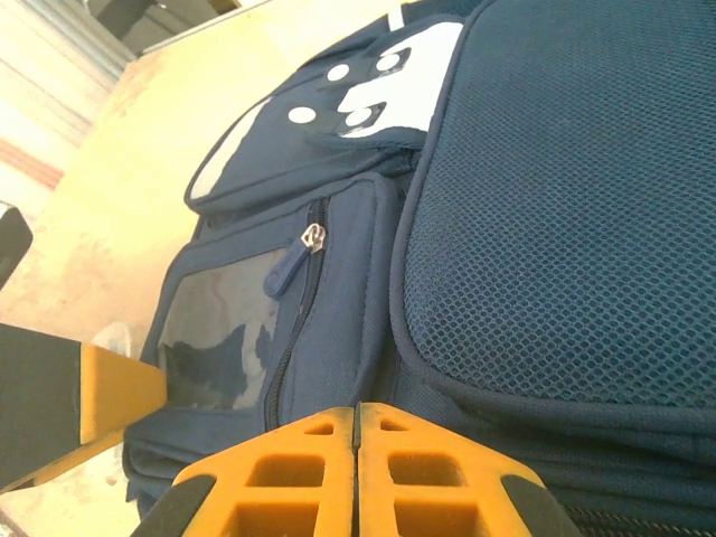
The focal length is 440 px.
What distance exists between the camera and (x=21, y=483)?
14.4cm

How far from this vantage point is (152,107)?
0.612 metres

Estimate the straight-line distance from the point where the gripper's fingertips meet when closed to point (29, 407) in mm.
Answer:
120

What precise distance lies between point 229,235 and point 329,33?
0.304m

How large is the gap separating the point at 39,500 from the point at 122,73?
2.262 ft

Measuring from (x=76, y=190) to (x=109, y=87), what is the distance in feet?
0.825

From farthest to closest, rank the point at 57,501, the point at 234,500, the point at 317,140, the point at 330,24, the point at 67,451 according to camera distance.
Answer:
1. the point at 330,24
2. the point at 57,501
3. the point at 317,140
4. the point at 67,451
5. the point at 234,500

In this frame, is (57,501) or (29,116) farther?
(29,116)

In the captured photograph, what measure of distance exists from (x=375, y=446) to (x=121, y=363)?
5.32 inches

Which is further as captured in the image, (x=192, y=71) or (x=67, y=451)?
(x=192, y=71)

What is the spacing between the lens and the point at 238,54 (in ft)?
1.796

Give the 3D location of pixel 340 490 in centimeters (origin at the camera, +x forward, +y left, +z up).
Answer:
(6.0, 0.2, -3.1)

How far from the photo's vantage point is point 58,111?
27.72 inches

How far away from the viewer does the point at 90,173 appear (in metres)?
0.622

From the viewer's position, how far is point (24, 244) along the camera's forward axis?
0.219 m

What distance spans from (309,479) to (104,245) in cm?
51.8

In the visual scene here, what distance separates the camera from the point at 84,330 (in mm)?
445

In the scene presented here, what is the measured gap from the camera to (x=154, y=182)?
20.07 inches

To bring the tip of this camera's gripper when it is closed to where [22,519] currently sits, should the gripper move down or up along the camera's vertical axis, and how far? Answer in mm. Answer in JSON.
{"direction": "down", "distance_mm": 176}

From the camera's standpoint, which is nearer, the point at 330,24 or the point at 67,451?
the point at 67,451

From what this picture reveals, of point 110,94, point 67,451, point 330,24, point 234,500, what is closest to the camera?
point 234,500

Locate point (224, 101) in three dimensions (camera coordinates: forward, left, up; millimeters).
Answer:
(512, 153, 192)

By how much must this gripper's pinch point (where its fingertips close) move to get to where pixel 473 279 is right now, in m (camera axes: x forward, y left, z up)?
(0.042, -0.036, 0.030)

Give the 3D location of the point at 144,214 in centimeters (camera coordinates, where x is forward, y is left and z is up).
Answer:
(48.7, 23.4, 5.7)

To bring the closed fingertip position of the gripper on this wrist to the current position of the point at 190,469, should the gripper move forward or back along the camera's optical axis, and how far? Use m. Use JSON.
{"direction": "back", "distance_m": 0.028}

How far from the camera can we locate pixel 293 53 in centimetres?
47.9
